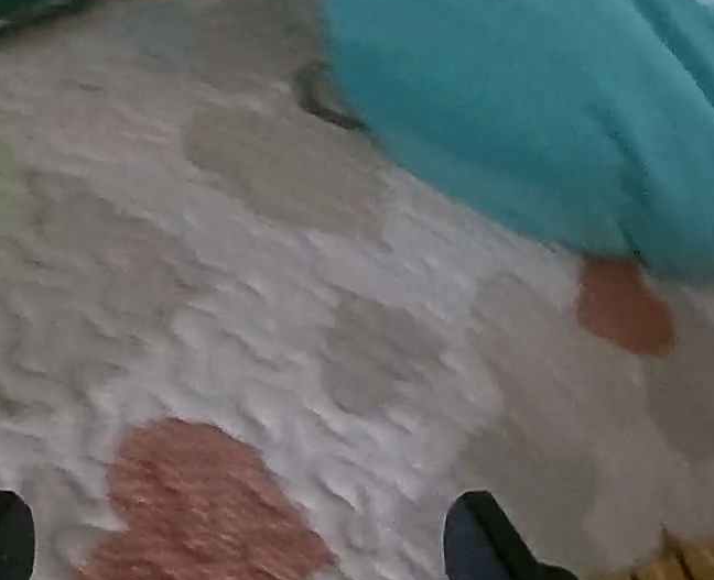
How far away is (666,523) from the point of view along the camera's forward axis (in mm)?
323

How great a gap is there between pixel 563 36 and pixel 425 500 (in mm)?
252

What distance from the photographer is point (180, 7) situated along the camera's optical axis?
37.8 cm

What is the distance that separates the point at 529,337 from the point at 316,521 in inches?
6.74

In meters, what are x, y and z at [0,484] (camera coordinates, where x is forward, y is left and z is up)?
(0.193, 0.114, -0.064)

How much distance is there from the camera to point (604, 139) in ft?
1.16

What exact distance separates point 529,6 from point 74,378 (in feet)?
0.98

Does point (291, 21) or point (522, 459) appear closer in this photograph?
point (522, 459)

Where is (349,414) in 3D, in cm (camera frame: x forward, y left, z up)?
(27.9, 0.2, -5.1)

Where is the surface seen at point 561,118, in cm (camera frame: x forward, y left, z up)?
(35.1, -11.3, 9.2)

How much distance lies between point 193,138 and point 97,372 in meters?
0.15

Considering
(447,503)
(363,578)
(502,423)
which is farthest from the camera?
(502,423)

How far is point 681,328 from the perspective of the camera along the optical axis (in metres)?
0.43

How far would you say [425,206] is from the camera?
389 mm

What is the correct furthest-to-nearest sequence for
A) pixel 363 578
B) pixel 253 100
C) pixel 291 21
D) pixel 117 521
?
pixel 291 21 → pixel 253 100 → pixel 363 578 → pixel 117 521

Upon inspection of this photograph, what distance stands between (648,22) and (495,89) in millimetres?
114

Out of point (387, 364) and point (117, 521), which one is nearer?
point (117, 521)

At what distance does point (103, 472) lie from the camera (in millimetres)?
214

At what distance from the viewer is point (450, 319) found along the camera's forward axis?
0.34 m

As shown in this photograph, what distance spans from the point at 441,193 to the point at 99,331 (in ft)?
0.75

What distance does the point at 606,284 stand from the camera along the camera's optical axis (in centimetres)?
42.2

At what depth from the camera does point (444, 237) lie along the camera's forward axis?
380mm

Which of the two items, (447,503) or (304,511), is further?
(447,503)
